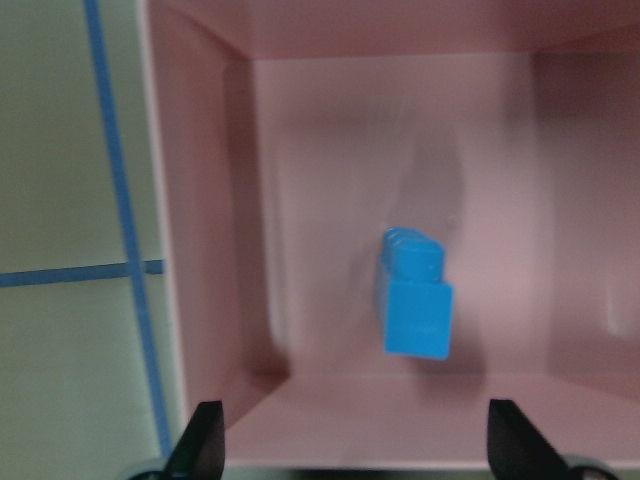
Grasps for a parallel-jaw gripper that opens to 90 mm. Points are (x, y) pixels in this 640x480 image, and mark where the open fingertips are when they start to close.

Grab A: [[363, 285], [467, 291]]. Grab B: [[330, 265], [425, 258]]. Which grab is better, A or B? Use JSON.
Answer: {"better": "A", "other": "finger_hits_object"}

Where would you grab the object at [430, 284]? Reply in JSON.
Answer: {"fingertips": [[366, 283], [464, 294]]}

